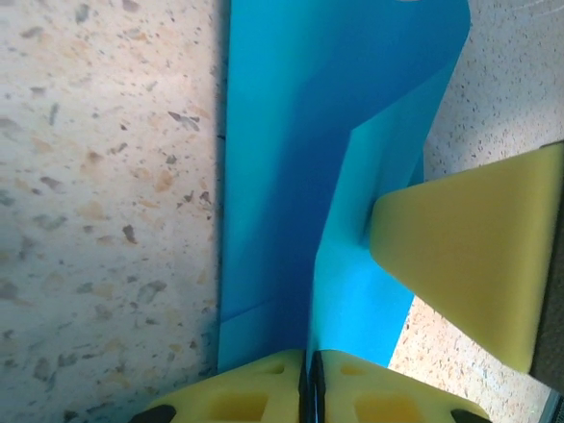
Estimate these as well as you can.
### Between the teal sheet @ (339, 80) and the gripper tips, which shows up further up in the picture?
The teal sheet @ (339, 80).

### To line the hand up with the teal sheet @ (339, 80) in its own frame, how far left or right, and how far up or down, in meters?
Right: 0.007 m, then up: 0.062 m.

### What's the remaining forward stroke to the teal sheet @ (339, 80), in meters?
0.050 m.

